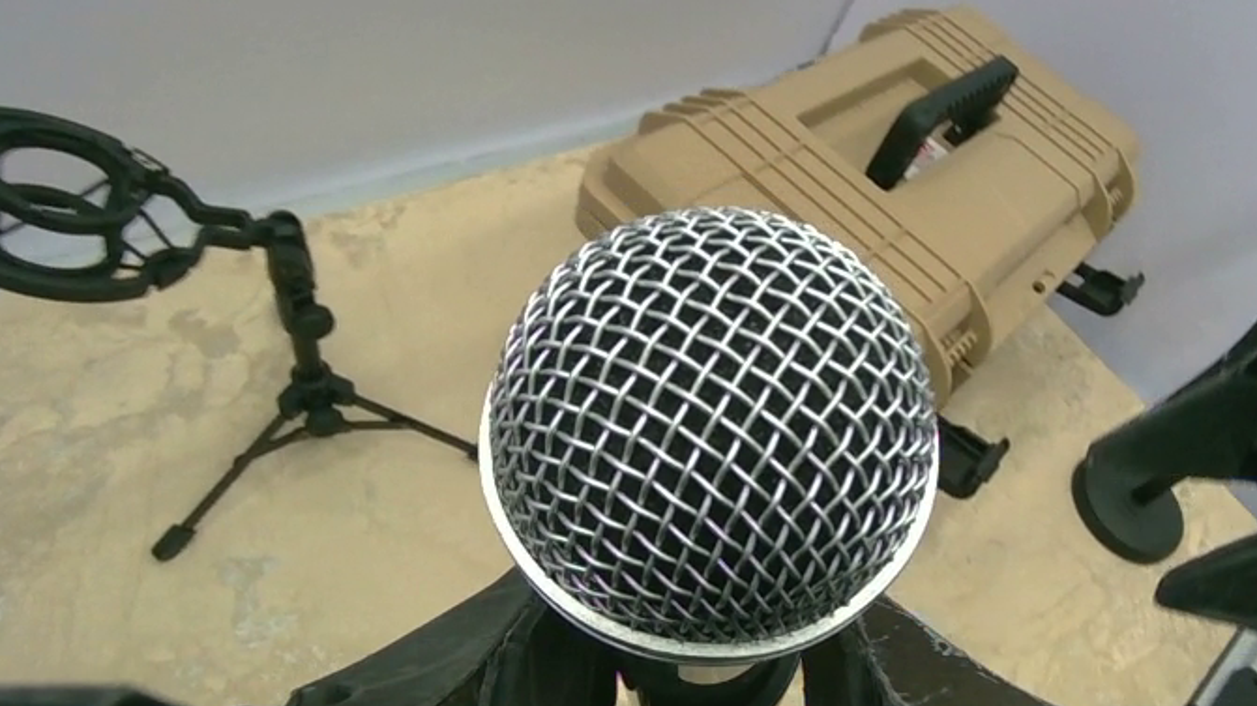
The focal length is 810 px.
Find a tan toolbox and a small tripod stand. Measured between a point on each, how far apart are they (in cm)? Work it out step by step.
Tan toolbox: at (1006, 203), depth: about 54.3 cm
Small tripod stand: at (317, 392), depth: about 47.0 cm
Difference in the image plane: about 44.7 cm
Depth difference = 54.3 - 47.0 = 7.3 cm
Total distance = sqrt(difference in the image plane^2 + depth difference^2) = sqrt(44.7^2 + 7.3^2) = 45.3 cm
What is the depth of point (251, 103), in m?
0.552
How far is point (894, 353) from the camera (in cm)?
9.2
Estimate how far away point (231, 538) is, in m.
0.475
